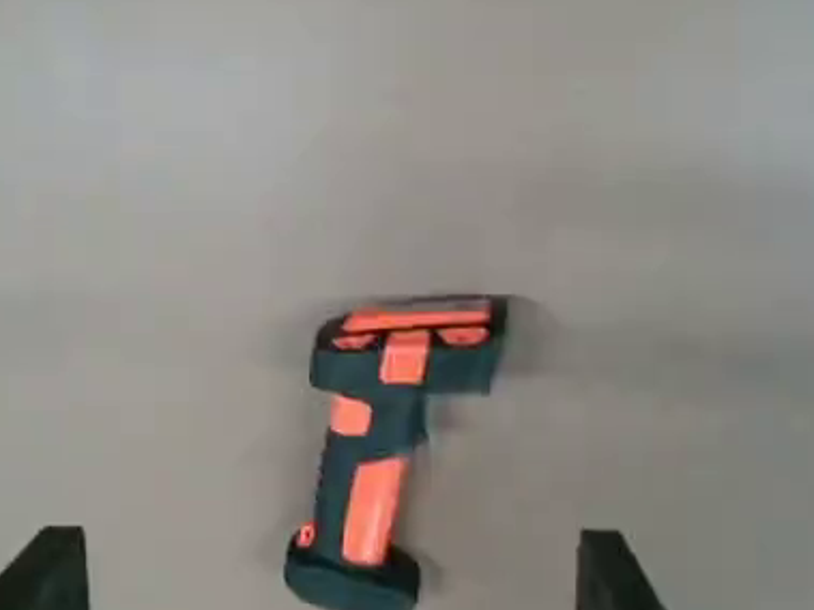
How far are the fingers' ends from the black-and-orange handheld barcode scanner in inches?
~10.6 inches
